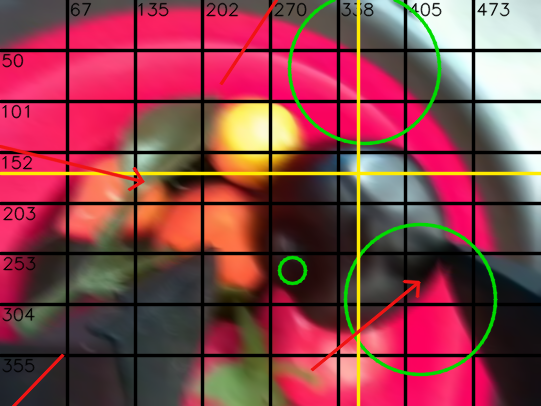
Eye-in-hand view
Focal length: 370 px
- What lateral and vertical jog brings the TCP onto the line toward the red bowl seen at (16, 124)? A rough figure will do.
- 9 cm left / 4 cm up.
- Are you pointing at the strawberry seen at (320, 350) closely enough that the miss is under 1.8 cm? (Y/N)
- N.
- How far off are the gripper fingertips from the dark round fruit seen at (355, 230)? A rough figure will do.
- 2 cm.
